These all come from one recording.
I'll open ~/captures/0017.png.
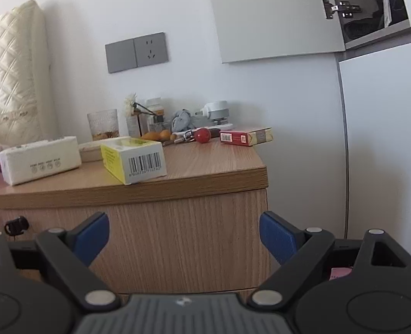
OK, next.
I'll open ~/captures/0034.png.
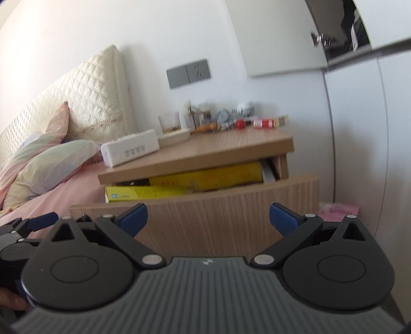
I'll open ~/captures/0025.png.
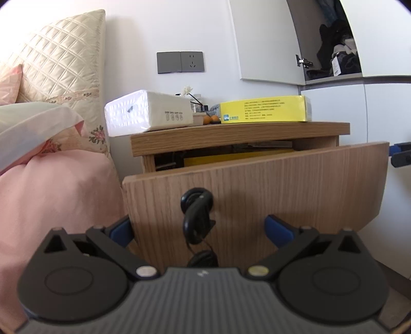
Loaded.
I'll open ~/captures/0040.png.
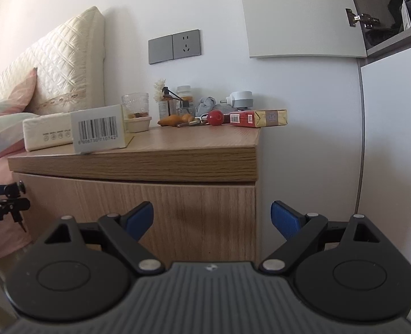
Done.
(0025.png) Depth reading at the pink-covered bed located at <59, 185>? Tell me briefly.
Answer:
Close to 18.3 centimeters.
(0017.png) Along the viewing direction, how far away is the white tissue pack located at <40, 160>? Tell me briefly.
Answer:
Close to 40.6 centimeters.
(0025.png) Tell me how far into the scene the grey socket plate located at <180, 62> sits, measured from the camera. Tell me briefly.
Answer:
Around 59.7 centimeters.
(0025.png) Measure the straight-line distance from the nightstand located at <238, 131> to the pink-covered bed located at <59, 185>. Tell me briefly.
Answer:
Roughly 23.5 centimeters.
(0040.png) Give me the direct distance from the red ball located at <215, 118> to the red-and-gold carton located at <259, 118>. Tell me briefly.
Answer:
About 12.7 centimeters apart.
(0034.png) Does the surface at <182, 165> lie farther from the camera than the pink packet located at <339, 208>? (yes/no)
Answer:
No
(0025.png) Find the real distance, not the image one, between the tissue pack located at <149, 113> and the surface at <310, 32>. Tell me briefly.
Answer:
Best guess: 102.0 centimeters.
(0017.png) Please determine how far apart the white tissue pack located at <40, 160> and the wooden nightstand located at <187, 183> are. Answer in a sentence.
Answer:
It's about 26.3 centimeters.
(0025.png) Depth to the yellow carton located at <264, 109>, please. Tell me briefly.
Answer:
Around 28.5 centimeters.
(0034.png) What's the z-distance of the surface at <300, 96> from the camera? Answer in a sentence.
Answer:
It's 67.2 centimeters away.
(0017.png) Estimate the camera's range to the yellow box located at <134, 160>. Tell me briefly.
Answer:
Approximately 30.8 centimeters.
